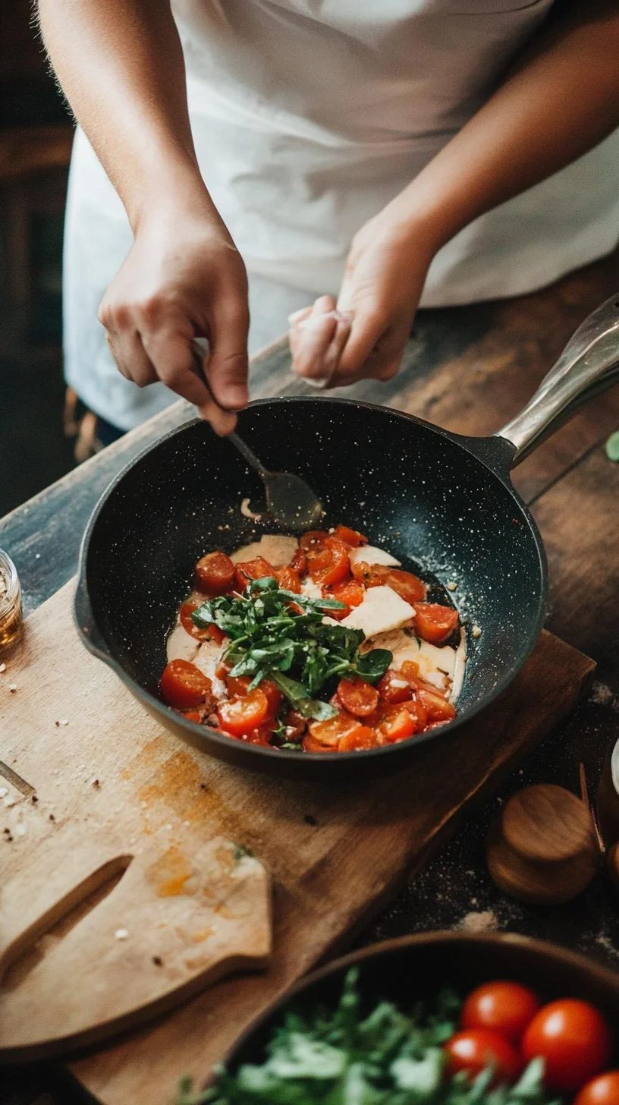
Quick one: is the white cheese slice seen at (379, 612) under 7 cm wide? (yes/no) yes
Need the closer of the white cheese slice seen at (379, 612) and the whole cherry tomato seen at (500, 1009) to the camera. The whole cherry tomato is nearer the lens.
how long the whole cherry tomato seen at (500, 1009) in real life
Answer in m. 0.038 m.
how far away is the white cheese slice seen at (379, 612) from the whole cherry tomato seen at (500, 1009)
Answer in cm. They're about 28.9 cm apart.
